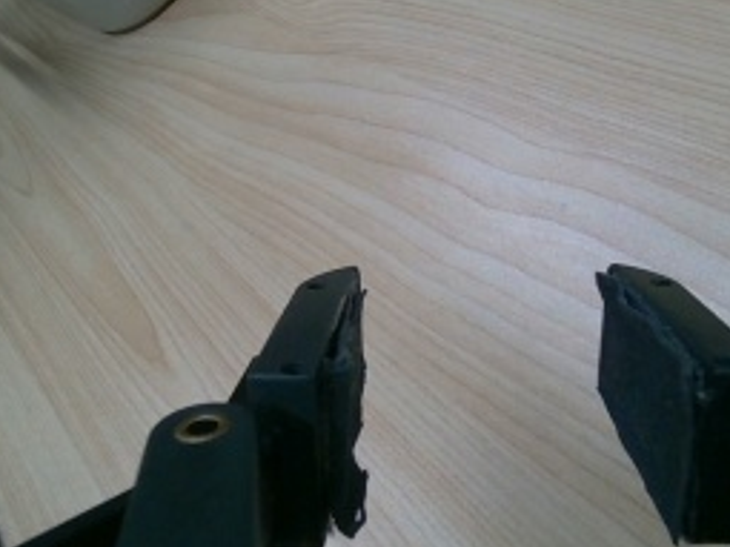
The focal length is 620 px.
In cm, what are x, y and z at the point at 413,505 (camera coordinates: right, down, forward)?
(1.3, 5.9, 15.9)

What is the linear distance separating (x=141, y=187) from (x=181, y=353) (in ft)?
0.30

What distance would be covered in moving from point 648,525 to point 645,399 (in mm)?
73

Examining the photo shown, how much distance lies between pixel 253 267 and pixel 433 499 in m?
0.11

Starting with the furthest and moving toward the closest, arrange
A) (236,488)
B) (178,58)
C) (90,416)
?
1. (178,58)
2. (90,416)
3. (236,488)

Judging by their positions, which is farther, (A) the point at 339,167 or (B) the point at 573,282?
(A) the point at 339,167

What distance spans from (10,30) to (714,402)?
46.8 centimetres

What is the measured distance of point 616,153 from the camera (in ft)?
0.61

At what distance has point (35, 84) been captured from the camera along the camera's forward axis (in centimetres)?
36.4

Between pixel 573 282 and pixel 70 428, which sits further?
pixel 70 428

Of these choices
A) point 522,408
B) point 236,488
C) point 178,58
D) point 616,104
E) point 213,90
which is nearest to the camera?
point 236,488

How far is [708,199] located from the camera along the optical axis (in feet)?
0.54

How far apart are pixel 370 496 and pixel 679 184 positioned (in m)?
0.12

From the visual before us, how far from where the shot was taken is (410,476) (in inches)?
6.41

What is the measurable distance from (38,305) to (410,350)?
0.541 ft

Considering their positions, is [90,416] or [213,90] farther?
[213,90]

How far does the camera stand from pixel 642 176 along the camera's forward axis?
0.18m

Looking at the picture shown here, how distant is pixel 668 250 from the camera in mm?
164

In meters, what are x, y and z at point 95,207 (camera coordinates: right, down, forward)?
(-0.115, -0.028, 0.282)

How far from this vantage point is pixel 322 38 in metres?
0.28

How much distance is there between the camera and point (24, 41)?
1.313ft

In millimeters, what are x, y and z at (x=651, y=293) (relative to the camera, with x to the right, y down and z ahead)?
(40, 3, 84)

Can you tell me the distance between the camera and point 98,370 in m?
0.23
